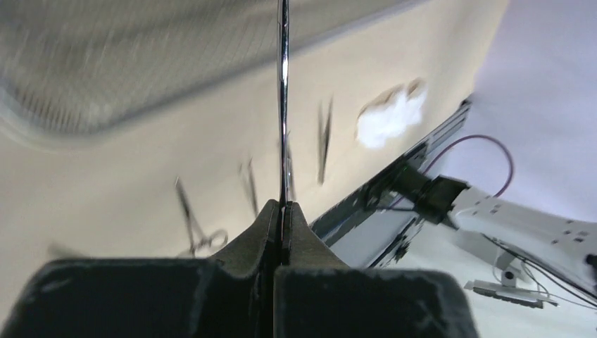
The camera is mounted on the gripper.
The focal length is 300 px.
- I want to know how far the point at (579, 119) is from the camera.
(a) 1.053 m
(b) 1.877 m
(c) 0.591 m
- (c) 0.591 m
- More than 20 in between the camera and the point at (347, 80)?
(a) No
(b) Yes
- (a) No
